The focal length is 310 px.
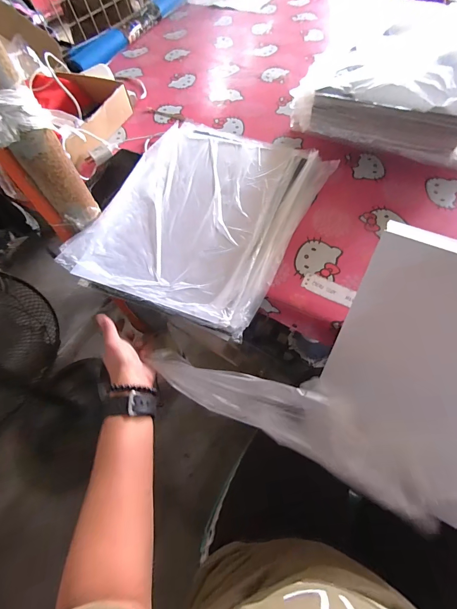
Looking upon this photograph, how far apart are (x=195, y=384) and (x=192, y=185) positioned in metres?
0.35

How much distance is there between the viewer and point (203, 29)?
0.92 metres

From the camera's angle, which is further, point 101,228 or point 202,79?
point 202,79

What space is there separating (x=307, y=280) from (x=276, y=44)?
80.1 centimetres

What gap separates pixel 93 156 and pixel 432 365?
2.304 ft

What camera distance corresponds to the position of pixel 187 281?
1.554ft

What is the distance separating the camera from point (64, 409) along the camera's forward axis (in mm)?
1366

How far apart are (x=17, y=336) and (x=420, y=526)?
51.16 inches

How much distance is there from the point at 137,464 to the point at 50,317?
108.6 centimetres

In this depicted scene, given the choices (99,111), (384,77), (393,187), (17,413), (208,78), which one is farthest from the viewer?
(17,413)

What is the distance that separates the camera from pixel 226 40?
87.2 centimetres

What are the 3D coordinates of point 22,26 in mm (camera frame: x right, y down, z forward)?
(-468, -637, 668)

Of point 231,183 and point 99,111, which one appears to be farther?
point 99,111

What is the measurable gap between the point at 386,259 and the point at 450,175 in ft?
1.24

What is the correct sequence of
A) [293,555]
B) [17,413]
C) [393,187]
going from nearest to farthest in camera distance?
[293,555], [393,187], [17,413]

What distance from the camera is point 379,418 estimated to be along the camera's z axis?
0.39 metres

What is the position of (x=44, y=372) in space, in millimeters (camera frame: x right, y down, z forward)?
(-720, 258, 1291)

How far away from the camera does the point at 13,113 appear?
339 mm

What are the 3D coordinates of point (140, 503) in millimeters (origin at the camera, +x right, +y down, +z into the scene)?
(-92, 207, 356)

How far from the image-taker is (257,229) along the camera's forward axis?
49.2 centimetres

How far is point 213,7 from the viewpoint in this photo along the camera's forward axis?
996 millimetres

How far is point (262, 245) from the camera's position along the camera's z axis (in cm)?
47.9
